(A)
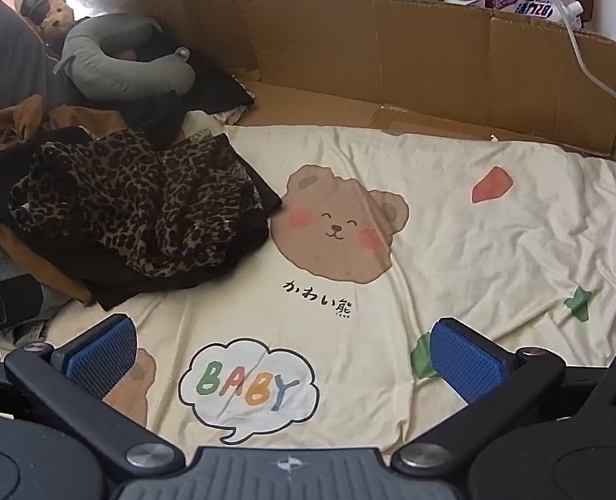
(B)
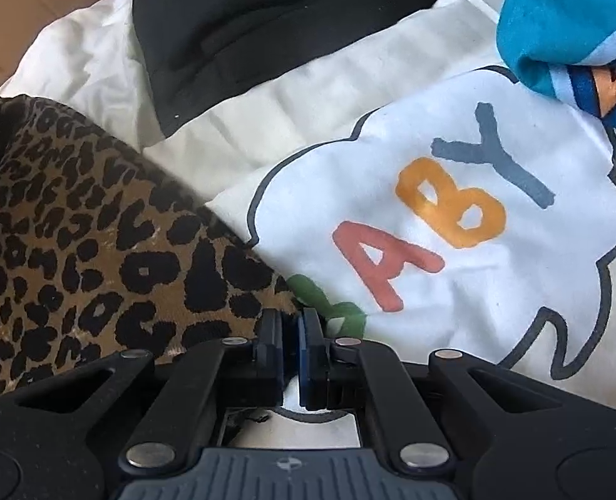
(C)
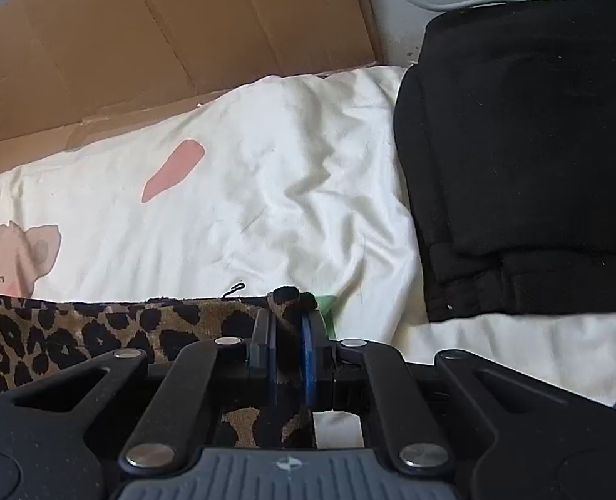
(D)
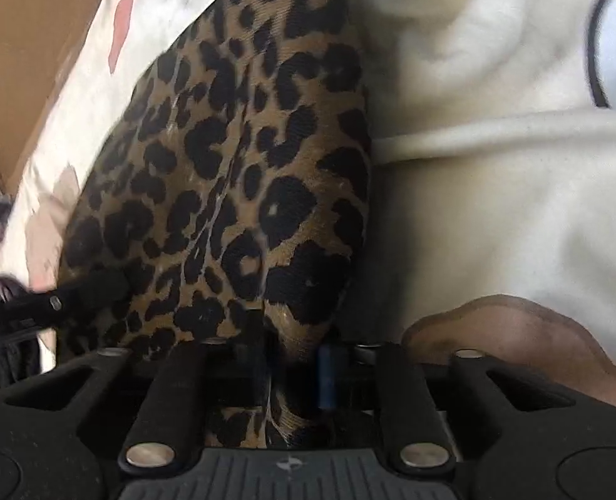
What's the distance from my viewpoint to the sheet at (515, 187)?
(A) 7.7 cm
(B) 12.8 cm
B
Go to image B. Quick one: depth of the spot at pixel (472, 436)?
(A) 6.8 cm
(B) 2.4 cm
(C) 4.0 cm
A
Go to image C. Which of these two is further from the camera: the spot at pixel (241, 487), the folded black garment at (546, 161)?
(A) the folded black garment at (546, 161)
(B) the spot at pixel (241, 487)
A
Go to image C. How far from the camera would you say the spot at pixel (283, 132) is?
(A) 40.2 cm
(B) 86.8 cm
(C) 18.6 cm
A
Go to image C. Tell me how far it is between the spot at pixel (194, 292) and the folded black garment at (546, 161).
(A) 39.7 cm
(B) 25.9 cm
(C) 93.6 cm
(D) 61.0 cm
B
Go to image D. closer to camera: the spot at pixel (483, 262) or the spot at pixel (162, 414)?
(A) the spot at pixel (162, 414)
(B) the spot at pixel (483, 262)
A
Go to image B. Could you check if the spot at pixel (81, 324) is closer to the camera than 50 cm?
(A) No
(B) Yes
B
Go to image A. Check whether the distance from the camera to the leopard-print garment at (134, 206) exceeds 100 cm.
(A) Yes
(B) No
B
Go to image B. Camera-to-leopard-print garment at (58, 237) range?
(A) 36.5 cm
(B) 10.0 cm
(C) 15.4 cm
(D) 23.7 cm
D
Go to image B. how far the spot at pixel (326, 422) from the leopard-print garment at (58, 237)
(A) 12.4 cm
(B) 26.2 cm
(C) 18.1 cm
C
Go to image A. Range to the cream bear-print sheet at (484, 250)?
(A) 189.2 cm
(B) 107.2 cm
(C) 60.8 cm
C
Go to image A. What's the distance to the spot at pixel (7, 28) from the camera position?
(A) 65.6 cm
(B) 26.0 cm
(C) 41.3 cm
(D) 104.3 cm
A
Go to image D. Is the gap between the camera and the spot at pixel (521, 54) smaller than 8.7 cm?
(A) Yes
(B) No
B
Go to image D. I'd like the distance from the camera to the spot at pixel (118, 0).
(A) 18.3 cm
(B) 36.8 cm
B
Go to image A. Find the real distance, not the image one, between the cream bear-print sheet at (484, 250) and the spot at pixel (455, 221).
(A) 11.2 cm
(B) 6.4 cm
B
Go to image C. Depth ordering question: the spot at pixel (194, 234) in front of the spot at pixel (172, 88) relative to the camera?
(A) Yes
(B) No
A
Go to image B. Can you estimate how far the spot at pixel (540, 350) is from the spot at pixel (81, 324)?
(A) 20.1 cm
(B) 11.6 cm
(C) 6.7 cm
A
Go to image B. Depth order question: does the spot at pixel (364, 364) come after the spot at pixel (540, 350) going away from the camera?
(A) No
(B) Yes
A
